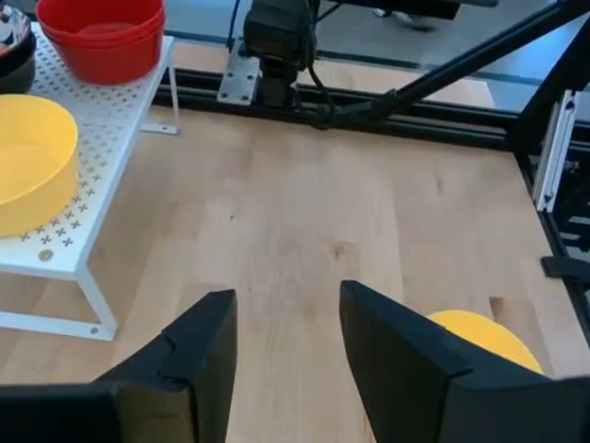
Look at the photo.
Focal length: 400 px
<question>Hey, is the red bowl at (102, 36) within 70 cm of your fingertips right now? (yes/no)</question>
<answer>Yes</answer>
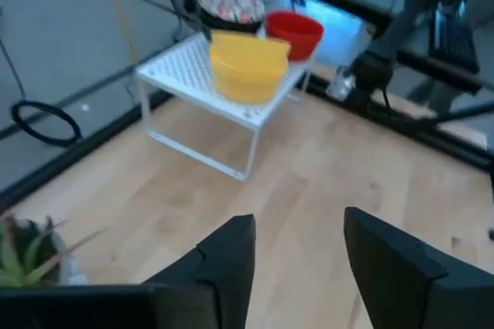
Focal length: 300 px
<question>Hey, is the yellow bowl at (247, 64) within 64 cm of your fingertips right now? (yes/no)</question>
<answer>Yes</answer>
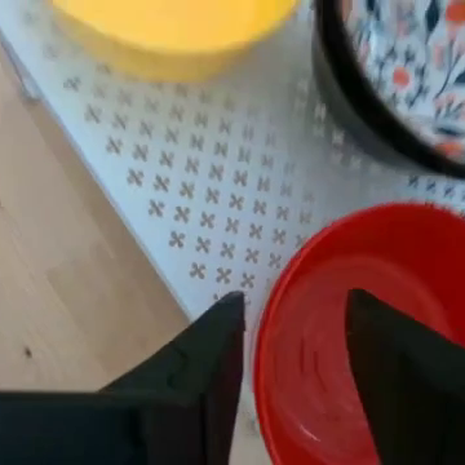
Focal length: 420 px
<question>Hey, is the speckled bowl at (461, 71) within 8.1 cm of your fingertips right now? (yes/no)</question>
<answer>No</answer>
